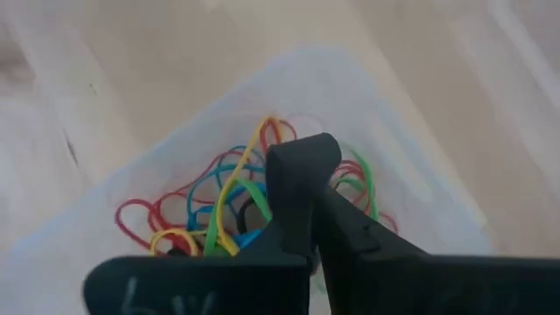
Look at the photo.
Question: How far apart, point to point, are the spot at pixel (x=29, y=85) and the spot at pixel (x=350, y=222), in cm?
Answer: about 26.7 centimeters

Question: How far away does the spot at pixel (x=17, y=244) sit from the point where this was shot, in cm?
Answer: about 21.2 centimeters

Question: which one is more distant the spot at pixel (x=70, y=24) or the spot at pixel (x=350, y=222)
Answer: the spot at pixel (x=70, y=24)

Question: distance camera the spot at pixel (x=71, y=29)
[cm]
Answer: about 21.9 centimeters

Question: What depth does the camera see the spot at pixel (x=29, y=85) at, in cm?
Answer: about 21.8 centimeters

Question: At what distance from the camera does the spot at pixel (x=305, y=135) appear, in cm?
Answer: about 20.3 centimeters

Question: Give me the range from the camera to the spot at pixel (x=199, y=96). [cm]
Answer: about 21.0 centimeters

